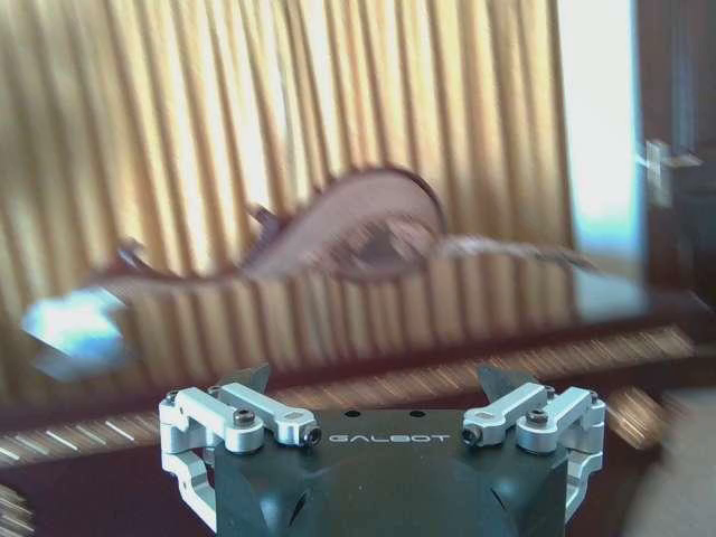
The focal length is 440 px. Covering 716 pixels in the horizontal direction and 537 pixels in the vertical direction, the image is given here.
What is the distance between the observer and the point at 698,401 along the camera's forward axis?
1.64 metres

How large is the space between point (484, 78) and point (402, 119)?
0.53 metres

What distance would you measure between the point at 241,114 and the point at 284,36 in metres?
0.48

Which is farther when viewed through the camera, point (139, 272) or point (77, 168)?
point (77, 168)

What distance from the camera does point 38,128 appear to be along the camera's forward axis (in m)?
2.25

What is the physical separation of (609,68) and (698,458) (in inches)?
58.49

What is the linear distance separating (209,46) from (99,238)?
1.19m

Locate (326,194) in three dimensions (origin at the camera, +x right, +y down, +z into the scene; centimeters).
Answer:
(-11.9, -33.9, 192.2)

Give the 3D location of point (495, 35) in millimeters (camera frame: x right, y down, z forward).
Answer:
(801, -1336, 2456)

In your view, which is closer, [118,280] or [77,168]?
[118,280]

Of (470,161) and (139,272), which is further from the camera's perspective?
(470,161)

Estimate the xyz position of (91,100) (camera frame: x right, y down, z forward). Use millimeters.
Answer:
(-1366, -894, 2260)

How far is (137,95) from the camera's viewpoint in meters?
2.28

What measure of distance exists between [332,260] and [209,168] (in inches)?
43.85

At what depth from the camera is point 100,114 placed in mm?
2275

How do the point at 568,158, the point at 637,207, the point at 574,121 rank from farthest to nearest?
1. the point at 568,158
2. the point at 574,121
3. the point at 637,207

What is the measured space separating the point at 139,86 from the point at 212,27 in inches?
19.35

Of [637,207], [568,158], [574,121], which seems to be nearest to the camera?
[637,207]

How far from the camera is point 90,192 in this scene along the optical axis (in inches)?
91.60

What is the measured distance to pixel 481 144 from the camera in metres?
2.53

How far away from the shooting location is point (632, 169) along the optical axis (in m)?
1.74

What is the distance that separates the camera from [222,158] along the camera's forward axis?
2359 mm

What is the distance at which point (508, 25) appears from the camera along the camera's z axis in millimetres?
2459
